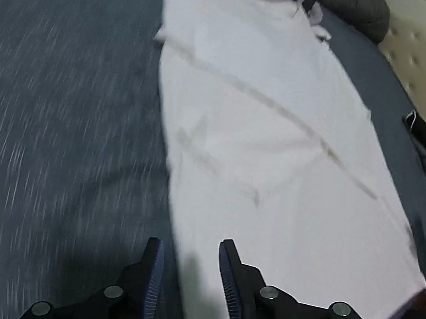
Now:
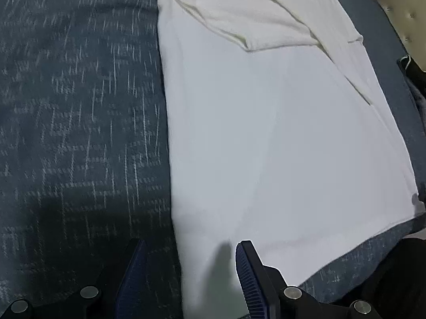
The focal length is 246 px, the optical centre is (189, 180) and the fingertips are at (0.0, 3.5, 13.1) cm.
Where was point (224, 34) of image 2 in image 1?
[235, 193]
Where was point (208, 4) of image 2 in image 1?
[218, 147]
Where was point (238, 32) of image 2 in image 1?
[249, 183]
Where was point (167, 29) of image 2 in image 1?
[178, 203]
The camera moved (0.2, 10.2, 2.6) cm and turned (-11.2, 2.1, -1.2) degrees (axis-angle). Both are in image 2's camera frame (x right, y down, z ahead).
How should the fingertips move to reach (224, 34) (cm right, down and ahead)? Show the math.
Match in image 1: (235, 193)
Lens distortion: too large to triangulate
Depth by eye ~ 19.9 cm
Right of the camera ~ 3.3 cm
Down from the camera ~ -13.7 cm
From the fingertips = (right, down, depth) - fingertips = (3.3, -13.7, 19.9) - (0.0, 3.5, 13.1) = (3.3, -17.2, 6.8) cm
Between the fingers? no
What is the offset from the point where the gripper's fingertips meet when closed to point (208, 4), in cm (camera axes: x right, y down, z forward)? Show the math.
Match in image 1: (218, 147)
Lens distortion: too large to triangulate
Depth by eye ~ 20.1 cm
Right of the camera ~ 2.0 cm
Down from the camera ~ -17.8 cm
From the fingertips = (right, down, depth) - fingertips = (2.0, -17.8, 20.1) - (0.0, 3.5, 13.1) = (2.0, -21.3, 7.0) cm
Between the fingers? no
